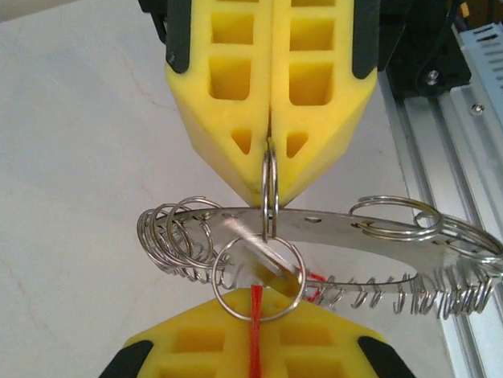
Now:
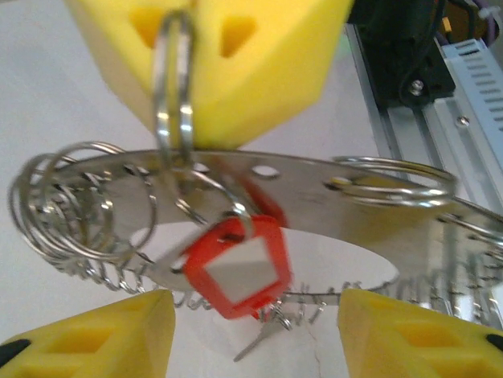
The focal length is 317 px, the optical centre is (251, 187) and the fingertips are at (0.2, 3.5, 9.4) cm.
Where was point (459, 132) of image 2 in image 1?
[473, 119]
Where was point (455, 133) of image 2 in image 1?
[470, 120]
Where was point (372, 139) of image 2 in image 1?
[388, 129]
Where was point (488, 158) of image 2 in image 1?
[501, 144]
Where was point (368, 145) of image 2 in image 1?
[384, 134]
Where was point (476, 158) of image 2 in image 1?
[489, 145]
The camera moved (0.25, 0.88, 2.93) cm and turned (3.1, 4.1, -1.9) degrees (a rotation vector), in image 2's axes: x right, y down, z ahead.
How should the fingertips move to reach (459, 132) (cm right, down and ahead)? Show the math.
In image 1: (473, 119)
Lens distortion: small
Without the rotation = (473, 119) rotated by (-3.1, -4.1, 1.9) degrees = (441, 146)
Shift in x = 441 − 459 = -18 px
Pixels from centre = 441 − 251 = 190 px
Depth = (focal length × move right − pixels from centre × move ahead) / shift = (317 × 0.25 − 190 × 2.93) / (-18) = (79.25 − 556.7) / (-18) = -477.45 / (-18) = 26.5 cm
Right of the camera ≈ 17.6 cm
Down from the camera ≈ -4.7 cm
From the fingertips = (right, down, depth) − fingertips = (17.6, -4.7, 26.5) − (0.2, 3.5, 9.4) = (17.4, -8.2, 17.1) cm
Between the fingers? no
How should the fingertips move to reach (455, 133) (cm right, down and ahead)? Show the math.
In image 1: (470, 120)
Lens distortion: small
Without the rotation = (470, 120) rotated by (-3.1, -4.1, 1.9) degrees = (438, 147)
Shift in x = 438 − 455 = -17 px
Pixels from centre = 438 − 251 = 187 px
Depth = (focal length × move right − pixels from centre × move ahead) / shift = (317 × 0.25 − 187 × 2.93) / (-17) = (79.25 − 547.91) / (-17) = -468.66 / (-17) = 27.6 cm
Right of the camera ≈ 18.1 cm
Down from the camera ≈ -4.8 cm
From the fingertips = (right, down, depth) − fingertips = (18.1, -4.8, 27.6) − (0.2, 3.5, 9.4) = (17.9, -8.3, 18.2) cm
Between the fingers? no
